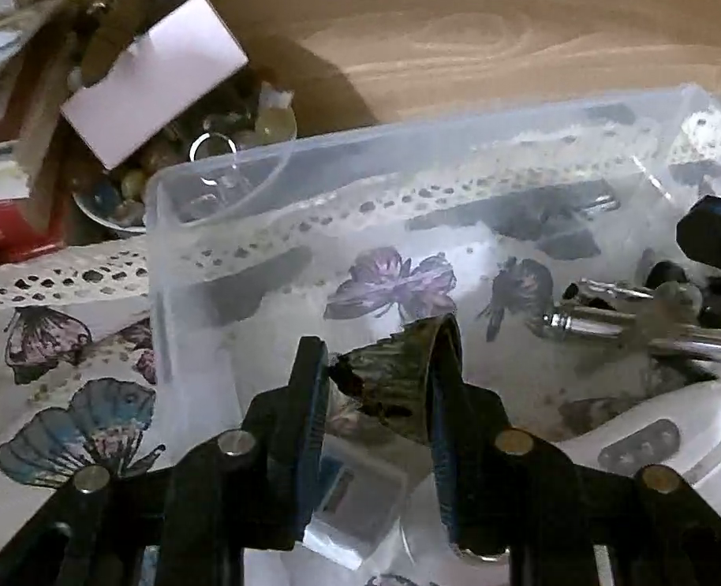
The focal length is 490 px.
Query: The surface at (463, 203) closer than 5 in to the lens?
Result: No
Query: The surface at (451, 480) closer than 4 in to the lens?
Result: Yes
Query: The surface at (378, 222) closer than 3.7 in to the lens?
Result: No
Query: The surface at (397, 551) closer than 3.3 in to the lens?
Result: No
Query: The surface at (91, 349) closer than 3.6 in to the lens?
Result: No
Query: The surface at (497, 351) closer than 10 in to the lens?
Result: Yes
